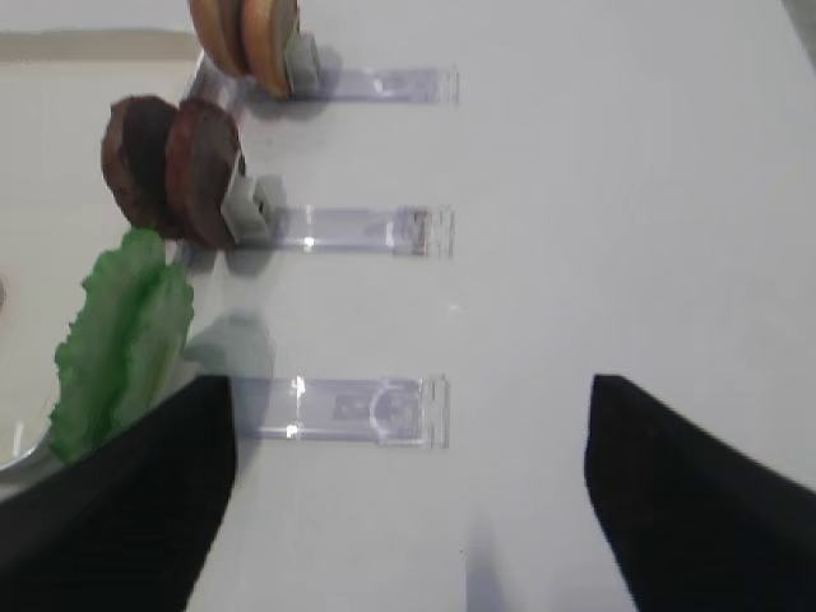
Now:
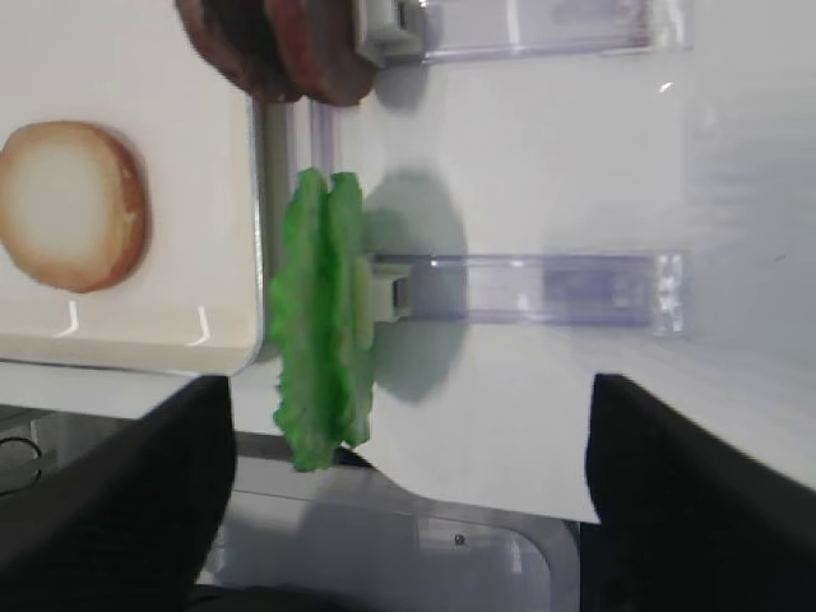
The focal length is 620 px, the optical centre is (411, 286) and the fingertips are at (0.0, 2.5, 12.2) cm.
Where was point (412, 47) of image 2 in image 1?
[263, 232]
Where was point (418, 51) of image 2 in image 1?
[267, 237]
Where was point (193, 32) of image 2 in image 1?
[106, 157]
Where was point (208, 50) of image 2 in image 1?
[113, 171]
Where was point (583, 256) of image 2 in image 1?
[367, 381]
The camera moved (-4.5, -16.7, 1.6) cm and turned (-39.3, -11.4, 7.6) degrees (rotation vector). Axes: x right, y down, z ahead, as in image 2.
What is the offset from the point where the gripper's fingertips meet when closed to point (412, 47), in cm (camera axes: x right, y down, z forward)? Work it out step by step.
In image 1: (263, 232)
Lens distortion: small
With the camera's turn undone = (263, 232) rotated by (39.3, 11.4, -7.6) degrees = (321, -282)
Shift in y = -282 - 47 = -329 px
Pixels from centre = -282 - 286 = -568 px
Depth = (focal length × move down - pixels from centre × move ahead) / shift = (620 × (-16.7) - (-568) × 1.6) / (-329) = (-10354 - (-908.8)) / (-329) = -9445.2 / (-329) = 28.7 cm
Right of the camera = (x - centre x) × depth / focal length = (412 - 411) × 28.7 / 620 = 0.0 cm
Down from the camera = (y - centre y) × depth / focal length = (47 - 286) × 28.7 / 620 = -11.1 cm
Offset = (right, down, depth) - fingertips = (0.0, -11.1, 28.7) - (0.0, 2.5, 12.2) = (0.0, -13.6, 16.5) cm
If I closed now, would that point be between the fingertips? no
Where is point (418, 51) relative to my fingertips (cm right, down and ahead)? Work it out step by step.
In image 1: (267, 237)
Lens distortion: small
With the camera's turn undone = (267, 237) rotated by (39.3, 11.4, -7.6) degrees = (328, -275)
Shift in y = -275 - 51 = -326 px
Pixels from centre = -275 - 286 = -561 px
Depth = (focal length × move down - pixels from centre × move ahead) / shift = (620 × (-16.7) - (-561) × 1.6) / (-326) = (-10354 - (-897.6)) / (-326) = -9456.4 / (-326) = 29.0 cm
Right of the camera = (x - centre x) × depth / focal length = (418 - 411) × 29.0 / 620 = 0.3 cm
Down from the camera = (y - centre y) × depth / focal length = (51 - 286) × 29.0 / 620 = -11.0 cm
Offset = (right, down, depth) - fingertips = (0.3, -11.0, 29.0) - (0.0, 2.5, 12.2) = (0.3, -13.5, 16.8) cm
If I closed now, would that point be between the fingertips? no
